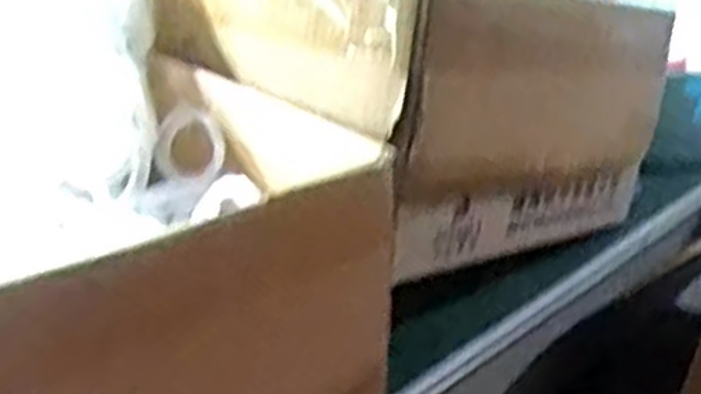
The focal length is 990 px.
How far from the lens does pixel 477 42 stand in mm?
699

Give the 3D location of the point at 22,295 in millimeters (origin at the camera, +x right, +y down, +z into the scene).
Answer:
(-138, 42, 416)

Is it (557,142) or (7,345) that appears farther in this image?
(557,142)

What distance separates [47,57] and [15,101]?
0.168 feet

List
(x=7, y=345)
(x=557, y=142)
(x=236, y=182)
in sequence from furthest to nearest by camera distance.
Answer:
(x=557, y=142) → (x=236, y=182) → (x=7, y=345)

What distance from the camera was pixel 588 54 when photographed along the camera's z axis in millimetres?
836

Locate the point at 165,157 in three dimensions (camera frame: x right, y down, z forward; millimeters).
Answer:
(-129, -27, 701)

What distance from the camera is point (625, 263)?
0.946m

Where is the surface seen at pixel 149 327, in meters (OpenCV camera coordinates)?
(-0.095, 0.062, 0.467)

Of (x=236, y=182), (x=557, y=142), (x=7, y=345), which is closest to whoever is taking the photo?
(x=7, y=345)

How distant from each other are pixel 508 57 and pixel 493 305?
201mm

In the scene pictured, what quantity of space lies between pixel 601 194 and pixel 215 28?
15.48 inches

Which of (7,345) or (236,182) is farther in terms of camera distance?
(236,182)

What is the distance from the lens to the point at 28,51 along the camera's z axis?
0.869 meters

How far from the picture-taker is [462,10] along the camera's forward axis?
2.213ft

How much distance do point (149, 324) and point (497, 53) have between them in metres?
0.366

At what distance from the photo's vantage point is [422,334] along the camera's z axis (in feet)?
2.361

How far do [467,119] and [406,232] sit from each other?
0.302 ft

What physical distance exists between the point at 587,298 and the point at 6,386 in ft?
1.956

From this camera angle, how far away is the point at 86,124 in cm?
91.5

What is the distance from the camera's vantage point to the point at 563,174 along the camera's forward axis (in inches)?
32.68

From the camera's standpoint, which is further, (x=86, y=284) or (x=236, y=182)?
(x=236, y=182)

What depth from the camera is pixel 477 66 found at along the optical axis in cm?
70.0
